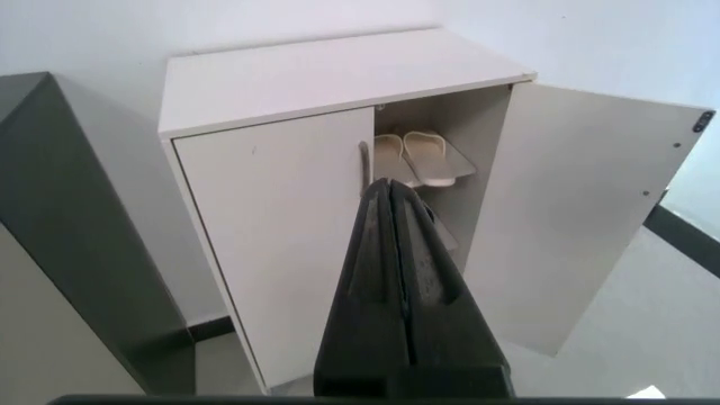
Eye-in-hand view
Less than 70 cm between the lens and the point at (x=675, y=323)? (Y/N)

N

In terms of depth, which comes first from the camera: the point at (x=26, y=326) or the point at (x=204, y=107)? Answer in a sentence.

The closer one is the point at (x=204, y=107).

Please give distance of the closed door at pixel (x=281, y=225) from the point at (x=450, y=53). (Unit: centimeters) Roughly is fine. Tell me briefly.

Close to 36 cm.

